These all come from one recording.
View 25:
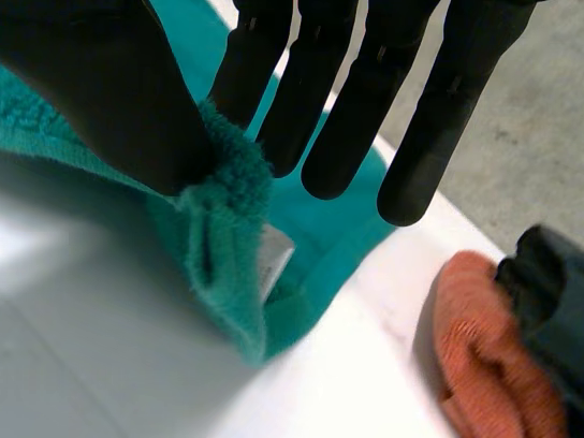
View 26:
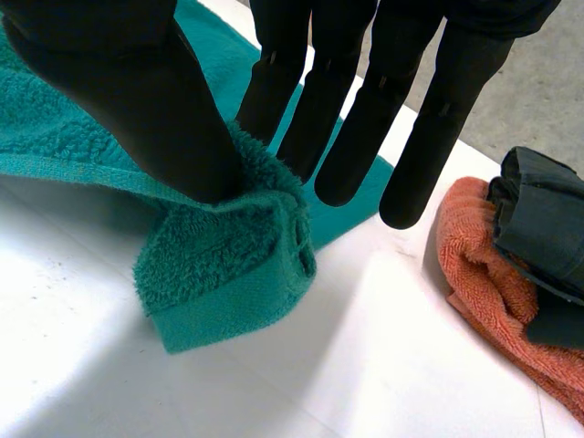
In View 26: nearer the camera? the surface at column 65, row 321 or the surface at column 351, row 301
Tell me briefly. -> The closer one is the surface at column 65, row 321.
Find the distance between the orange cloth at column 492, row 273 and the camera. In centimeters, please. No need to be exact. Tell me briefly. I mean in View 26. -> Roughly 23cm from the viewpoint.
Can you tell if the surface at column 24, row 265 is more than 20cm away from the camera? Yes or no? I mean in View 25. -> no
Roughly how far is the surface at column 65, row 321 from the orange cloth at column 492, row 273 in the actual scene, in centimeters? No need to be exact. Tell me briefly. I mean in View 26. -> Looks like 24cm.
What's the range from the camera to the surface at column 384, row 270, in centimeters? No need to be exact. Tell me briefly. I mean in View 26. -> Around 25cm.
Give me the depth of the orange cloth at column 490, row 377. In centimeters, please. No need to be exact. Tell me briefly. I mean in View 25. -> 21cm or so.
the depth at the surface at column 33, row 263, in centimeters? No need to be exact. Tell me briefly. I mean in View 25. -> I'd say 13cm.
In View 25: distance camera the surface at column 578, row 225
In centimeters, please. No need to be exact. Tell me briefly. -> I'd say 54cm.
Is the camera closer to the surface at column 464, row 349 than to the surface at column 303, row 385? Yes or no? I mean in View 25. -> no
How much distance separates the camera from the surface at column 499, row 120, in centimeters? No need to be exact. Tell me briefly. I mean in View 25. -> Around 55cm.
